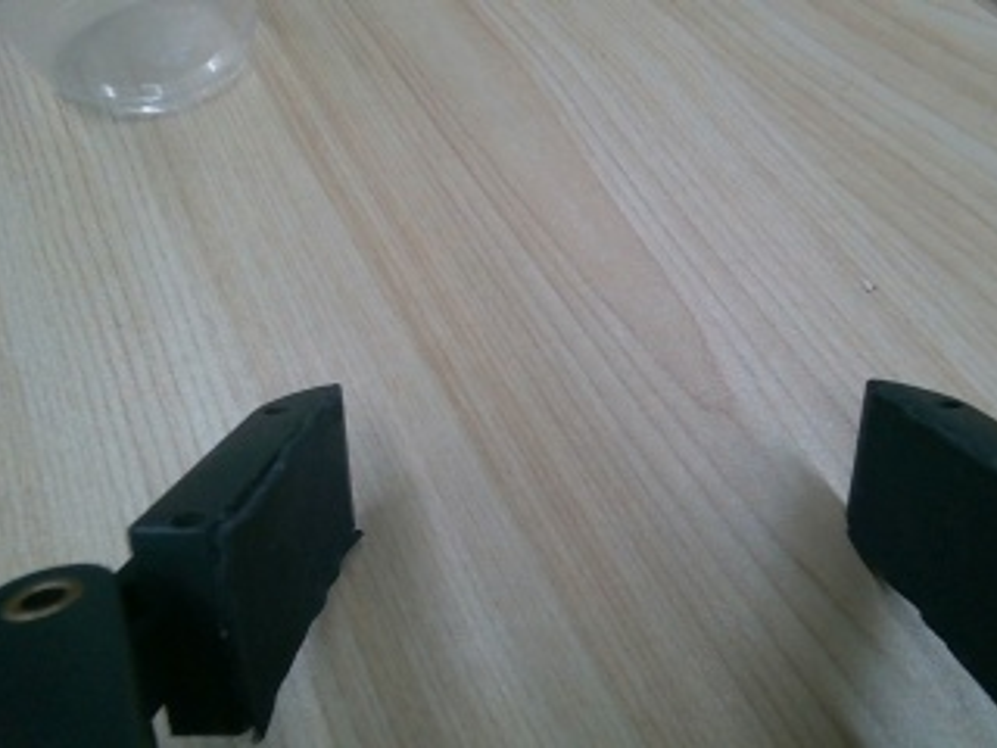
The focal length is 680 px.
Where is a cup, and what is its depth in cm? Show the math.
Position in the image: (135, 57)
Edges: (26, 57), (244, 57)
Apparent size = 244 - 26 = 218 px
Physical size ≈ 4.9 cm
Distance = focal length * physical size / apparent size = 680 * 4.9 / 218 = 15.3 cm
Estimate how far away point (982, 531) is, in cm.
6.6
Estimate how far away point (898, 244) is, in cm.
12.7
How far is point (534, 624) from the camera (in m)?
0.09
